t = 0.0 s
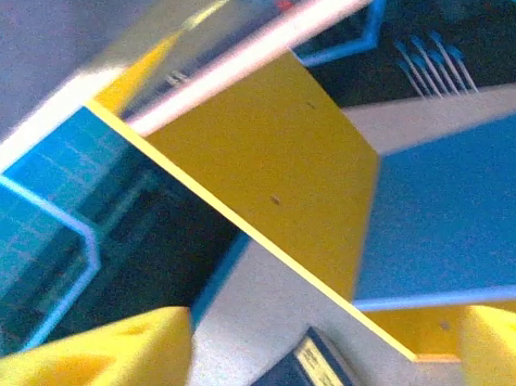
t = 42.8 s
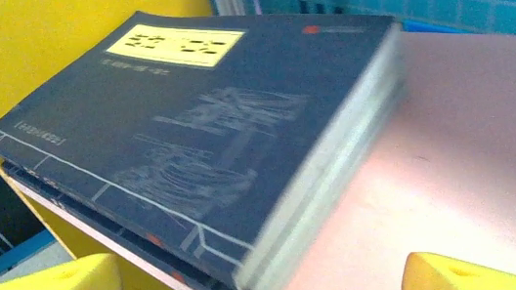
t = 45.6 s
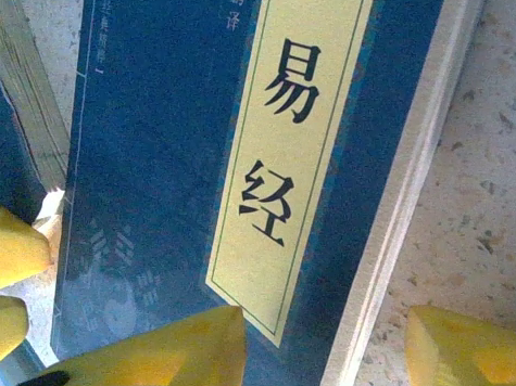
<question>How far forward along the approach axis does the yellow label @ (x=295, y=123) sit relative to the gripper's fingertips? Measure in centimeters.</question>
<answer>1.9 cm.</answer>
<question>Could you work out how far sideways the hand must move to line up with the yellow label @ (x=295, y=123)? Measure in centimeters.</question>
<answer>Left: 0.6 cm.</answer>
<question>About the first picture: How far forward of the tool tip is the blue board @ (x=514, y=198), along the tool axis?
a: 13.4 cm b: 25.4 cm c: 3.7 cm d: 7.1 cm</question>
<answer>b</answer>
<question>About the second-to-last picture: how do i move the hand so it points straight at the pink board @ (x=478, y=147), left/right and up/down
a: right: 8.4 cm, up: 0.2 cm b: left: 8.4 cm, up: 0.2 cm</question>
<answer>a</answer>
